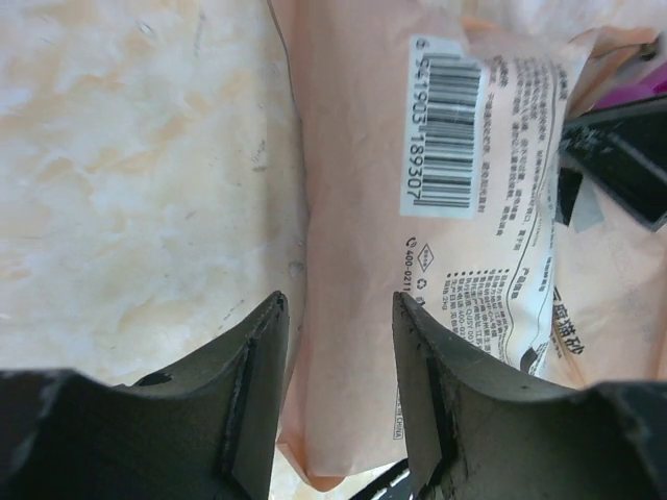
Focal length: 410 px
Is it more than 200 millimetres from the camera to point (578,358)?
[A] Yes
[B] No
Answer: A
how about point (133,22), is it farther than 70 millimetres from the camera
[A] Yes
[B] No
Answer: A
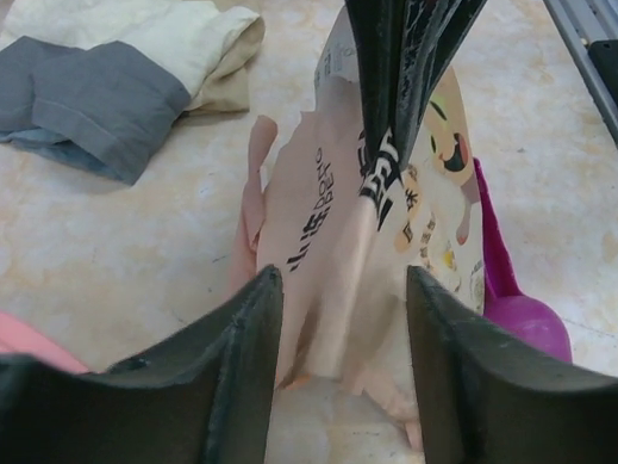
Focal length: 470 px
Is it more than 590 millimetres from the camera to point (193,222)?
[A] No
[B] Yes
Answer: A
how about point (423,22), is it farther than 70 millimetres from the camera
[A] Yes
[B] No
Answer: A
